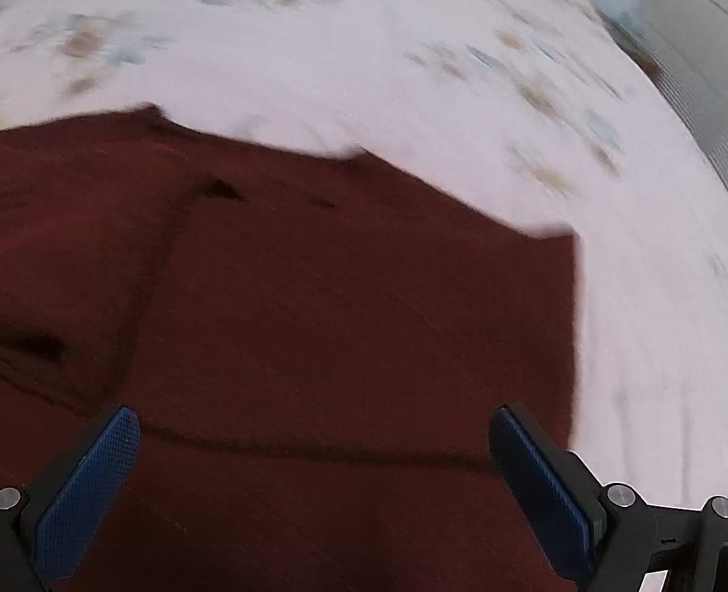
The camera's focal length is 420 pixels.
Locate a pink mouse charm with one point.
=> not in this picture
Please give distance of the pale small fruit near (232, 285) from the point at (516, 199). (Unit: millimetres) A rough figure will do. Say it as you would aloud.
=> not in view
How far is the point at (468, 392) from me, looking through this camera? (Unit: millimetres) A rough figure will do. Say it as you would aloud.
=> two hundred twenty-five millimetres
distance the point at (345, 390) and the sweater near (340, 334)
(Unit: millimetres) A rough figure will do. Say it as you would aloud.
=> thirty-two millimetres
